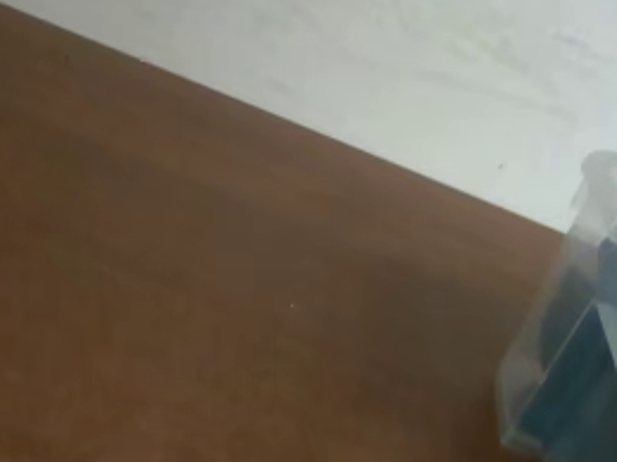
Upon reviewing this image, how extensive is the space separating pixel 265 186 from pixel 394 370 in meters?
0.169

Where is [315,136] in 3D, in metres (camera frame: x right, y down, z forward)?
(0.006, -0.077, 0.626)

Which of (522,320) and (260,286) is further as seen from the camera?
(522,320)

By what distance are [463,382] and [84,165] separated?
0.255 metres

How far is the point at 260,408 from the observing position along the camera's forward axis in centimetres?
36.1

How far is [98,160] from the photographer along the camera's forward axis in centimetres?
47.4

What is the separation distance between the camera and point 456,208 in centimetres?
61.7

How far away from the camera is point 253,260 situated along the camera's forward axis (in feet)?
1.484

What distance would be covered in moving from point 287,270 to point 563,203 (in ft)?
0.966

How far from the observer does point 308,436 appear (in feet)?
1.172

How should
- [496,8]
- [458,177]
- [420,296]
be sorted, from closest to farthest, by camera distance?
[420,296] → [496,8] → [458,177]

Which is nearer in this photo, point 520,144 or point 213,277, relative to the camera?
point 213,277

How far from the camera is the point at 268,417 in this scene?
14.08 inches

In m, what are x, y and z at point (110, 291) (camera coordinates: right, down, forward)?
(-0.098, 0.030, 0.385)

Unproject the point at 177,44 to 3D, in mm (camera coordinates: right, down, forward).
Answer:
(-104, -149, 607)

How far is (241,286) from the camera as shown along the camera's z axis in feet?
1.409

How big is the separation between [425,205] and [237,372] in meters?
0.271

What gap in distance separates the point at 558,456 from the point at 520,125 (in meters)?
0.302

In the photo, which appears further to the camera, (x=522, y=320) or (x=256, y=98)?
(x=256, y=98)

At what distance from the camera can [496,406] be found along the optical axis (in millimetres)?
429

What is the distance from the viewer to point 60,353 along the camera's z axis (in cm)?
34.0

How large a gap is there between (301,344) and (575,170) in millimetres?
329

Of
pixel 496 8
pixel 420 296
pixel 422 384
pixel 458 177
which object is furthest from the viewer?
pixel 458 177
